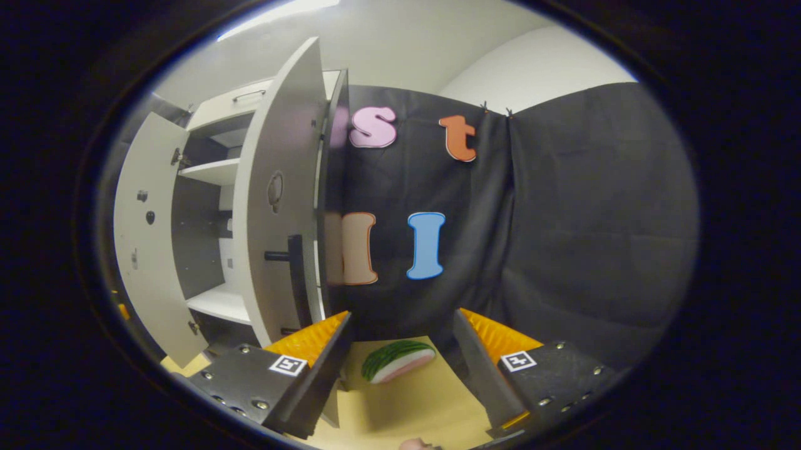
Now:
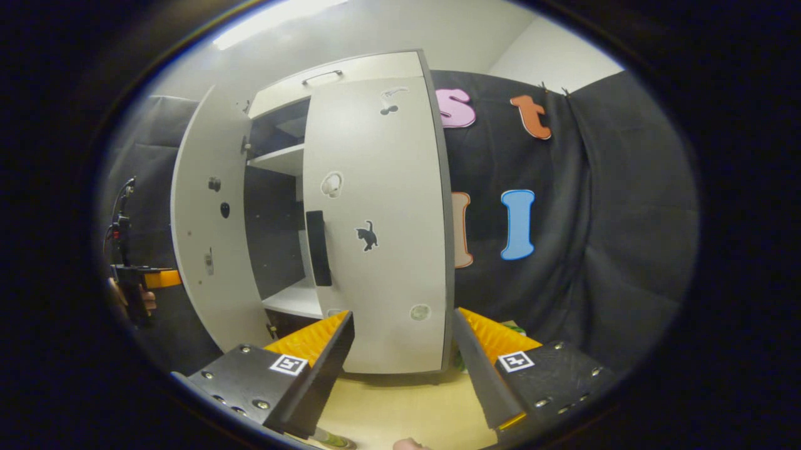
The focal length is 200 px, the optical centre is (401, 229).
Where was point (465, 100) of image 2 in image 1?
[391, 119]
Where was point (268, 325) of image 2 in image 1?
[191, 323]
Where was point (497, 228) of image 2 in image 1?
[404, 248]
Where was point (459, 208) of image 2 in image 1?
[361, 227]
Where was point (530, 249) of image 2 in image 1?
[439, 269]
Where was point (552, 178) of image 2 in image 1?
[468, 201]
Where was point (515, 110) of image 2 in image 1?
[441, 130]
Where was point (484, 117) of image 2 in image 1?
[405, 137]
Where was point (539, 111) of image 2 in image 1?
[469, 132]
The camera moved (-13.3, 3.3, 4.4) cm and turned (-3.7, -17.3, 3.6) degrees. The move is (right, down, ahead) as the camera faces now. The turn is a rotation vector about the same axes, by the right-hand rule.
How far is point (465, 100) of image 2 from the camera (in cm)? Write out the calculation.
In image 1: (391, 119)
Lens distortion: too large to triangulate
Depth ≈ 65.9 cm
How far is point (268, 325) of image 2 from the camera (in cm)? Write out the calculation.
In image 1: (191, 323)
Lens distortion: too large to triangulate
Depth ≈ 44.4 cm
